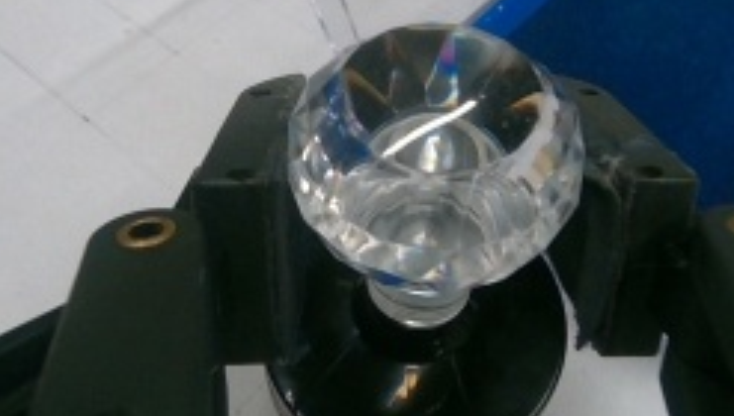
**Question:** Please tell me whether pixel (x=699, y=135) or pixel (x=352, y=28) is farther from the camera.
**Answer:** pixel (x=352, y=28)

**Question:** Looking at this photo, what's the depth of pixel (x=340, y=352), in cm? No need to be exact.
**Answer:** 11

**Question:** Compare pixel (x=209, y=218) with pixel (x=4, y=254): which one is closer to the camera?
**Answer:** pixel (x=209, y=218)

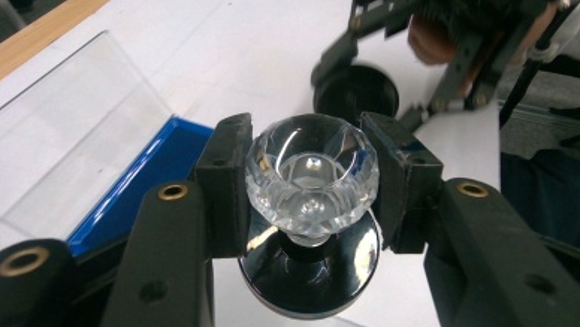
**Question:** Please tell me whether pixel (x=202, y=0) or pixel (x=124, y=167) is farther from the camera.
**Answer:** pixel (x=202, y=0)

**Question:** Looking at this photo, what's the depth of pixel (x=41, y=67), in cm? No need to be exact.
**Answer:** 36

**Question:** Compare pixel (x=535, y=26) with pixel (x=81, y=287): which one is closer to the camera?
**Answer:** pixel (x=81, y=287)

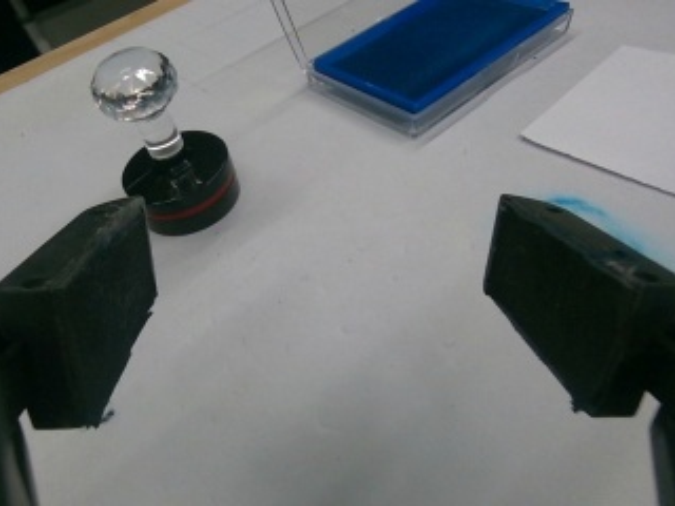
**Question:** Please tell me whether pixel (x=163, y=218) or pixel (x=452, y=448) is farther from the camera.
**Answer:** pixel (x=163, y=218)

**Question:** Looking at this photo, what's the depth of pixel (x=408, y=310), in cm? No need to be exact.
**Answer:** 18

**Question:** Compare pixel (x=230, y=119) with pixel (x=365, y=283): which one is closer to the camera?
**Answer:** pixel (x=365, y=283)

